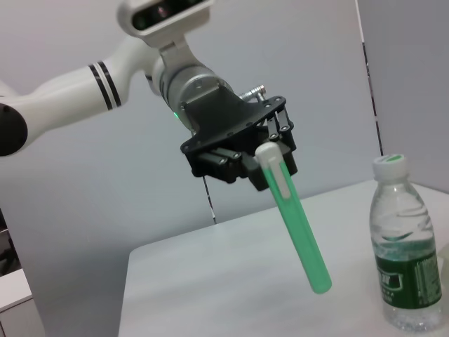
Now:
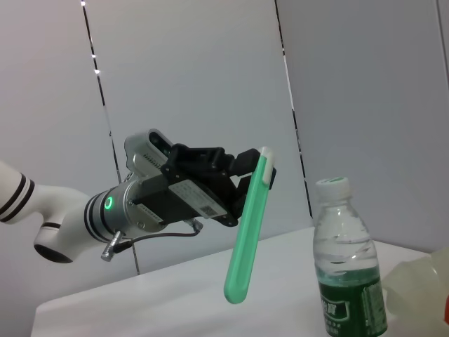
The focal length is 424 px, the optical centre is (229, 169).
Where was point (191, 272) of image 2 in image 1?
[262, 225]
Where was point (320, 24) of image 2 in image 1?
out of view
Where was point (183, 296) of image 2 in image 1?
[254, 249]
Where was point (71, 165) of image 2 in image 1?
[150, 126]
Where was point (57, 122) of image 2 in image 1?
[135, 87]
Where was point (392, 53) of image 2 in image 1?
out of view
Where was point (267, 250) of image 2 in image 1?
[336, 203]
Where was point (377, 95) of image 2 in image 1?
out of view
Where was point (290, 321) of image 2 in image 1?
[351, 280]
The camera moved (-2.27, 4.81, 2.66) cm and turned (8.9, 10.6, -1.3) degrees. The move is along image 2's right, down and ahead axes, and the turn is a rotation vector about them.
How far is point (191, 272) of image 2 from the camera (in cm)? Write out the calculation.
Same point in image 1: (262, 225)
Lens distortion: small
With the camera's turn undone = (262, 225) rotated by (-8.9, -10.6, 1.3) degrees = (181, 294)
Shift in y = 294 - 272 = 22 px
Pixels from centre = 294 - 169 = 125 px
Depth = (focal length * move down - pixels from centre * move ahead) / shift = (424 * 4.81 - 125 * 2.66) / 22 = (2039.44 - 332.5) / 22 = 1706.94 / 22 = 77.6 cm
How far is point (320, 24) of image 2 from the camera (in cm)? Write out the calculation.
Same point in image 1: out of view, so can't triangulate
Estimated depth ≈ 81.8 cm
